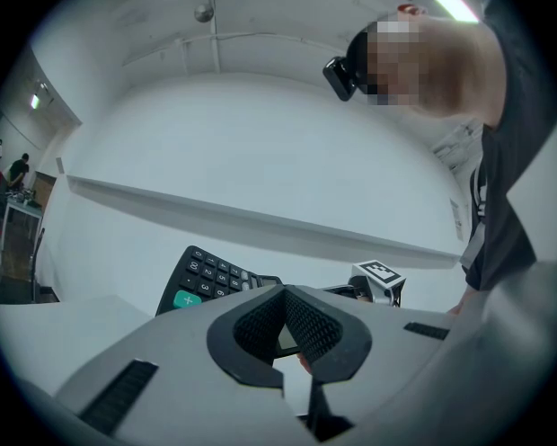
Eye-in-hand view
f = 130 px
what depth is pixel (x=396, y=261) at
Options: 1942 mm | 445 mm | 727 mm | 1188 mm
727 mm
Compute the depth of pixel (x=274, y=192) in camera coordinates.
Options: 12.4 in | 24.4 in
24.4 in
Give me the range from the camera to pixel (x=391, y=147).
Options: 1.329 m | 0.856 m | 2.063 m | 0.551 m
0.856 m
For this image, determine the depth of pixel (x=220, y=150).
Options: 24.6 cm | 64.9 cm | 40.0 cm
64.9 cm
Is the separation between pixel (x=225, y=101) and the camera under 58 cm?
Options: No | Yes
No
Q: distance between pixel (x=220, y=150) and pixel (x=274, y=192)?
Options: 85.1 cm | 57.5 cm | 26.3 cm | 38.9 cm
38.9 cm
